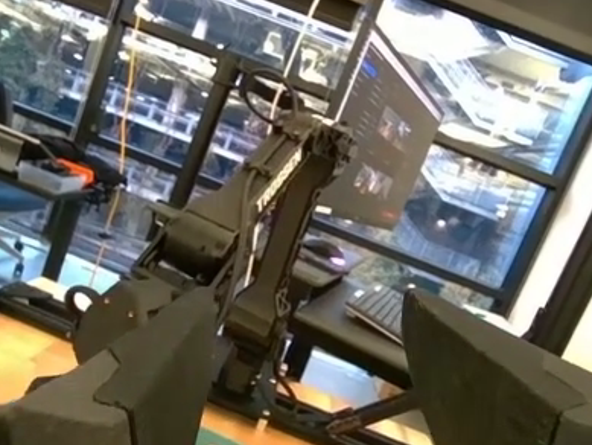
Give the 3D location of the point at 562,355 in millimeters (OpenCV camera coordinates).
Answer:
(351, 177, 671)

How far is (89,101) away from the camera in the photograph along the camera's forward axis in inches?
134.18

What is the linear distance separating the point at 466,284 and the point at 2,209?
9.968ft

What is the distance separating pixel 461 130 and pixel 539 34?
2.416ft

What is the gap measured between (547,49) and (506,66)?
26.1cm

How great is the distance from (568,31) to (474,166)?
3.277 ft

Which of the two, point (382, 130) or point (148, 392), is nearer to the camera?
point (148, 392)

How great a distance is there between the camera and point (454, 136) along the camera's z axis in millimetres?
3484

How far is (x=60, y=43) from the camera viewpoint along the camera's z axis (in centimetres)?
339.7

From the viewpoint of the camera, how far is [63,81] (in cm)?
341.1

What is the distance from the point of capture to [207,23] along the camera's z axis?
3.41 m

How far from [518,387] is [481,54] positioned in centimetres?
377.7

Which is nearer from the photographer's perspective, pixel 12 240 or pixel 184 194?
pixel 184 194

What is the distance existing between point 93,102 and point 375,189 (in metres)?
2.83

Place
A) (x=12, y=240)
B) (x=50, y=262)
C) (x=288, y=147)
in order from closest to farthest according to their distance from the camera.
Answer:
(x=288, y=147) < (x=50, y=262) < (x=12, y=240)

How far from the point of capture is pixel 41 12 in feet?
11.10

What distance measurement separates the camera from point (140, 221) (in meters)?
3.42

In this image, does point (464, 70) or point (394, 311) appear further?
point (464, 70)

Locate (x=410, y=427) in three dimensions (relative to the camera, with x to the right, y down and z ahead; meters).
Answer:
(0.190, 0.344, 0.833)

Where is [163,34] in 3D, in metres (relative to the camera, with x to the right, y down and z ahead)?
(-0.935, -1.320, 3.407)

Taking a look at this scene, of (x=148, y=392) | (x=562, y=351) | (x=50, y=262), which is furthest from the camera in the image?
(x=50, y=262)

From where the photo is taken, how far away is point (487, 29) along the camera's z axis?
3.43 m

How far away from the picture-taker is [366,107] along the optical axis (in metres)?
1.02
